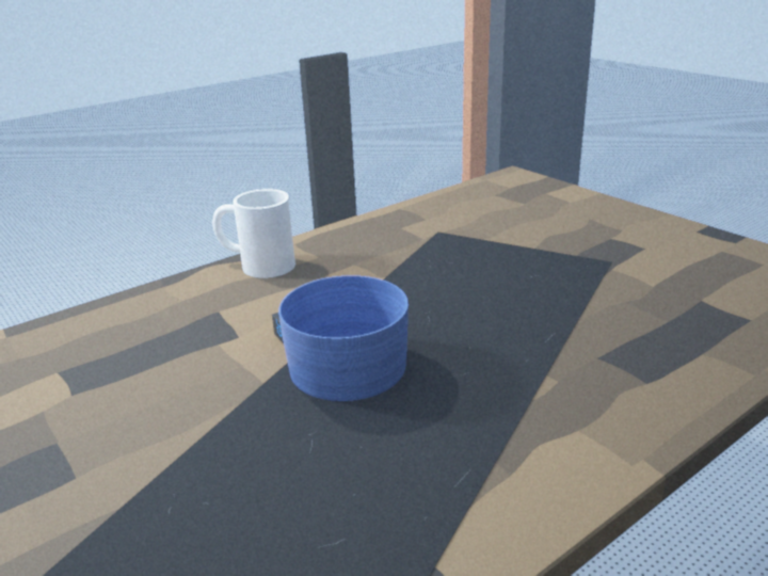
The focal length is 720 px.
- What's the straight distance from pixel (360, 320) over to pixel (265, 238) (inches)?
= 7.5
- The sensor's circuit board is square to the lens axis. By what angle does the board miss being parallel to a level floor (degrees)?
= 62
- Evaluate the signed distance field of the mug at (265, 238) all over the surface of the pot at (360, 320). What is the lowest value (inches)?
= 6.5
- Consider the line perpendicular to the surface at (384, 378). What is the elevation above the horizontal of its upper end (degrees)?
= 5
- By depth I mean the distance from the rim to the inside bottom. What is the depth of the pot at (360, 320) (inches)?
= 2.6
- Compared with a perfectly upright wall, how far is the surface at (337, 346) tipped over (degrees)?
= 1
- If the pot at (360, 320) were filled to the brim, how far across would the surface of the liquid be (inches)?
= 4.6
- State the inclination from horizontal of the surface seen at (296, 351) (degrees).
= 87
